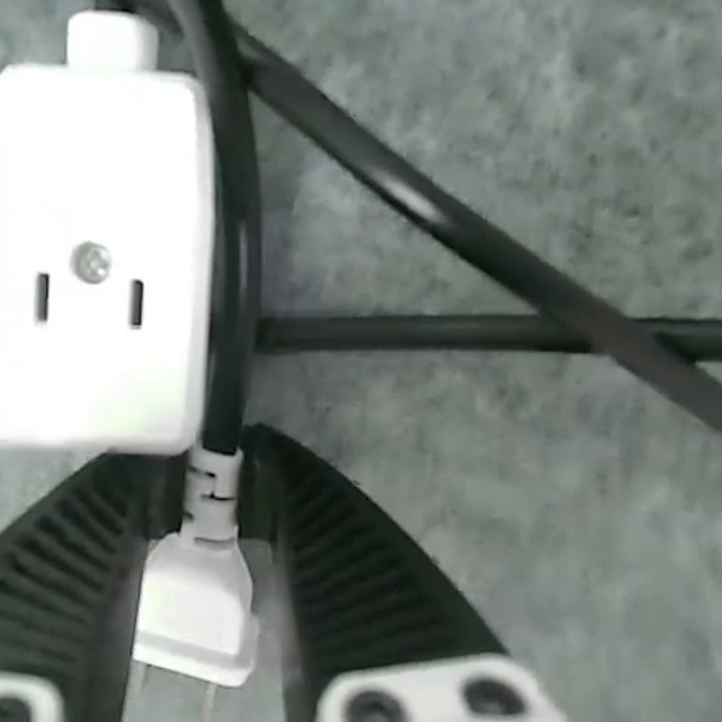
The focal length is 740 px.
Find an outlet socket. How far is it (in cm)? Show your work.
Pixel: (92, 254)
Edge pixels: (84, 448), (102, 72)
Span in the image = √((102 - 84)² + (448 - 72)²) = 376 px
True span ≈ 4.9 cm
Distance = focal length × true span / span in the image = 740 × 4.9 / 376 = 9.6 cm
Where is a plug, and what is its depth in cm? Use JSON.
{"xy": [196, 607], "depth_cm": 12.1}
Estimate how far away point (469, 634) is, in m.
0.08
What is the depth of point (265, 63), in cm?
10.0
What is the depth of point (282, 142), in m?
0.11
